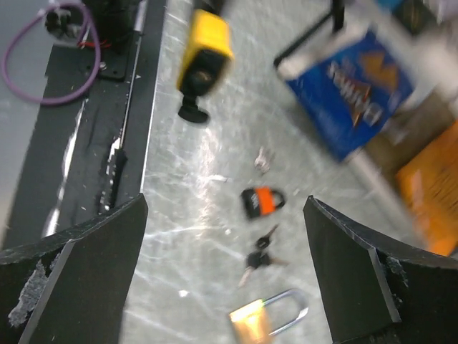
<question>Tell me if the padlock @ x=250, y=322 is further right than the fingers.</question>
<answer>yes</answer>
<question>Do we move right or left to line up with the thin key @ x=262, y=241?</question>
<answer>right</answer>
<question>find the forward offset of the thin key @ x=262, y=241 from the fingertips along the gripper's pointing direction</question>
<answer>11.2 cm</answer>
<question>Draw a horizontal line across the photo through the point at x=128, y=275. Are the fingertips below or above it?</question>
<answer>above</answer>
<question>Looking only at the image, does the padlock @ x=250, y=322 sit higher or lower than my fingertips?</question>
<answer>lower</answer>
